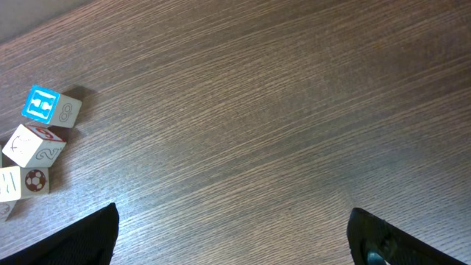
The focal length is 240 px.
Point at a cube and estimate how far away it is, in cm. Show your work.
Position in the image: (51, 107)
Endpoints: (46, 123), (57, 93)
Span in pixels = sqrt((57 - 46)^2 + (123 - 93)^2) = 32 px
Real span: about 2.9 cm
Depth = focal length * real span / span in pixels = 240 * 2.9 / 32 = 21.8 cm
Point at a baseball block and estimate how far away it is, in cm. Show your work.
Position in the image: (23, 181)
Endpoints: (21, 168), (25, 197)
Span in pixels = sqrt((25 - 21)^2 + (197 - 168)^2) = 29 px
Real span: about 2.6 cm
Depth = focal length * real span / span in pixels = 240 * 2.6 / 29 = 21.5 cm
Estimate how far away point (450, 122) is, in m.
0.214
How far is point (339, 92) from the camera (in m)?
0.226
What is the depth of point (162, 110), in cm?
23.8
